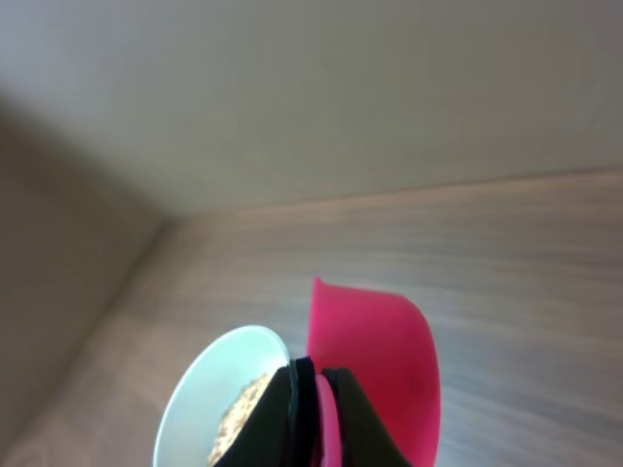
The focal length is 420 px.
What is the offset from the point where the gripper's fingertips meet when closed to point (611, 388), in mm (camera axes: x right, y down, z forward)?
(207, 73, 191)

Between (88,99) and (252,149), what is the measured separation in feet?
1.040

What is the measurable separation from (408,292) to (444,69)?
0.225 metres

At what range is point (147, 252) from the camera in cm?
105.8

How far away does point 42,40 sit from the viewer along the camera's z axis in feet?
2.025

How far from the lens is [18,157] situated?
0.901 meters

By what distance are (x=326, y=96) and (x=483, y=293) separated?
0.267 m

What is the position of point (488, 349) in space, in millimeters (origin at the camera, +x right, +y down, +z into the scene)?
(152, 100, 358)

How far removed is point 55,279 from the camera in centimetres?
94.6

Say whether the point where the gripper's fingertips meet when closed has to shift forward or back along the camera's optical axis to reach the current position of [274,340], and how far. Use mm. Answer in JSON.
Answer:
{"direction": "forward", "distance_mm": 288}

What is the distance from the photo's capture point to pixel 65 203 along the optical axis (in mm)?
960

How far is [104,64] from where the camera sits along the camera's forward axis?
0.603 metres

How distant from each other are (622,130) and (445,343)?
0.784 ft

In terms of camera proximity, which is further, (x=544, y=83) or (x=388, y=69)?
(x=388, y=69)

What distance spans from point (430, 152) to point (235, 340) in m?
0.297

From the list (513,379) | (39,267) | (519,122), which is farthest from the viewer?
(39,267)

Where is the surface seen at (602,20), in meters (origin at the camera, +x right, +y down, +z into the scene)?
(0.204, -0.150, 0.289)

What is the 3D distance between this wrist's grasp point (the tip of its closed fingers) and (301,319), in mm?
448

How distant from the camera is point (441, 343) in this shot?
1.282 feet

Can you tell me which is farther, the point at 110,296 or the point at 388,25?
the point at 110,296

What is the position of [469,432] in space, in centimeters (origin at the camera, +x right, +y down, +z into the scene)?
(12.5, 15.8, 33.0)

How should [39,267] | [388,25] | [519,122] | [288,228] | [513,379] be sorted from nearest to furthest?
[513,379], [388,25], [519,122], [288,228], [39,267]

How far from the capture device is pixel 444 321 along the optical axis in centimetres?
40.2

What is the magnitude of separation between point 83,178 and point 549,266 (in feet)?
3.211

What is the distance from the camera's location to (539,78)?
345 millimetres

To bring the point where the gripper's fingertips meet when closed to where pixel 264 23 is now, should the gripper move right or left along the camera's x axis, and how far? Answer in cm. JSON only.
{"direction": "left", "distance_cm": 4.8}

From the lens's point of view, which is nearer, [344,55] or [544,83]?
[544,83]
